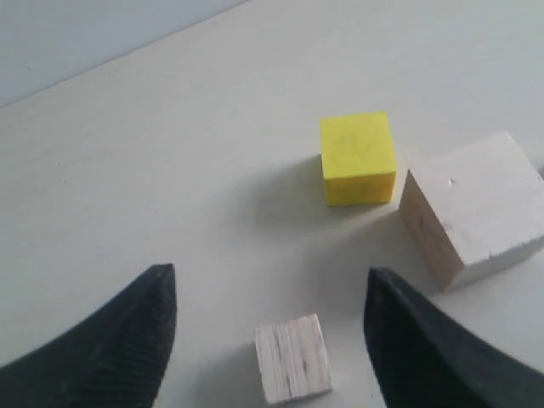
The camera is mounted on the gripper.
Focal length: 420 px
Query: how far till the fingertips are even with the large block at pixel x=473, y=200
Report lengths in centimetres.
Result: Estimated 17.7 cm.
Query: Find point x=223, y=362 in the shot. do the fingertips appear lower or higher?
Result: In the shot, the fingertips appear higher than point x=223, y=362.
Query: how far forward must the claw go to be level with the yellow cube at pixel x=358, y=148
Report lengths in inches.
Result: Estimated 9.6 in.
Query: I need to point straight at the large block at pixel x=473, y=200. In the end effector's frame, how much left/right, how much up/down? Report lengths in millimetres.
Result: It's 143 mm right and 44 mm down.
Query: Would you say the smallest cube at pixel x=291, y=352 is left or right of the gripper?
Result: The answer is right.
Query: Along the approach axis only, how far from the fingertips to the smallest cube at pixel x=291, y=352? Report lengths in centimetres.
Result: 14.2 cm more.
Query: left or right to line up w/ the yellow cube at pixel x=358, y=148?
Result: Going by the photo, right.
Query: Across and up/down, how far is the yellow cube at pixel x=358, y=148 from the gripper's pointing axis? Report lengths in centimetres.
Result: You'd move 7.3 cm right and 2.4 cm down.
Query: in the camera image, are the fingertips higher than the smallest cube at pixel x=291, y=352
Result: Yes.
